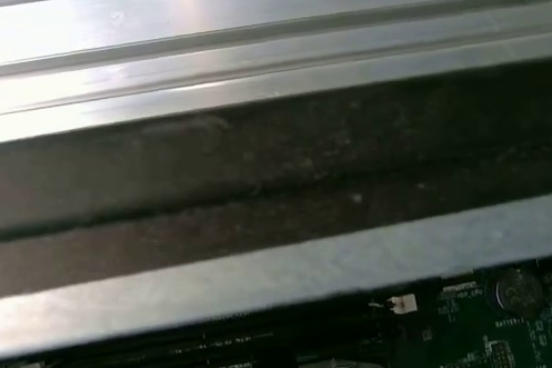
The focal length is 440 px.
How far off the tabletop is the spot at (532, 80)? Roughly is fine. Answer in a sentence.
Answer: It's 18 cm up.
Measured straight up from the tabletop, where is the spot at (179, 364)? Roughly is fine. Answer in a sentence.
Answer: Its height is 3 cm.
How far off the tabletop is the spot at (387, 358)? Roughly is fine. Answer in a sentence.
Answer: Its height is 3 cm.
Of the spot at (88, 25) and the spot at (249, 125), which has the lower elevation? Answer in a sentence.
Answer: The spot at (88, 25) is lower.
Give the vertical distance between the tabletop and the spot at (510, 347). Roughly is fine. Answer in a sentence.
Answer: It's 3 cm up.
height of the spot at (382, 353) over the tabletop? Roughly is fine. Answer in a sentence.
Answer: Its height is 3 cm.
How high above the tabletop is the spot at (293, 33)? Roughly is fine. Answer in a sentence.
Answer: Its height is 0 cm.
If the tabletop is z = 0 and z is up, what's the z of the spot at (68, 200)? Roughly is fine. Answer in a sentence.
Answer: It's 18 cm up.
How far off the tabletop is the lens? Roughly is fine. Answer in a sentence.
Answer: It's 21 cm up.
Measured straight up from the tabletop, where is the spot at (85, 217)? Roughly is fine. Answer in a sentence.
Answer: Its height is 18 cm.
